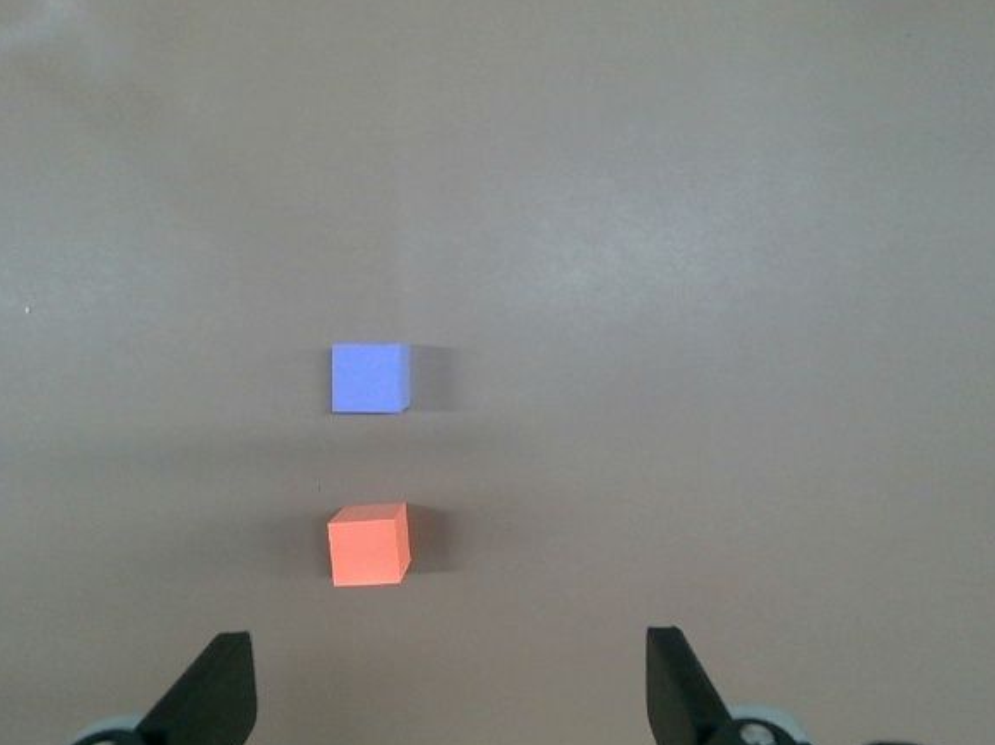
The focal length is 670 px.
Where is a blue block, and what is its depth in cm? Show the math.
Pixel: (370, 370)
Endpoints: (333, 379), (408, 379)
Apparent size = 408 − 333 = 75 px
True size ≈ 6.7 cm
Depth = focal length × true size ÷ apparent size = 670 × 6.7 ÷ 75 = 59.9 cm
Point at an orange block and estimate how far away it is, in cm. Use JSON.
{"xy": [370, 534], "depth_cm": 60.1}
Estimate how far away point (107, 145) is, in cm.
63.4
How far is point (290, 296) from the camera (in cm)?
64.3
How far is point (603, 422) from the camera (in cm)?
64.4
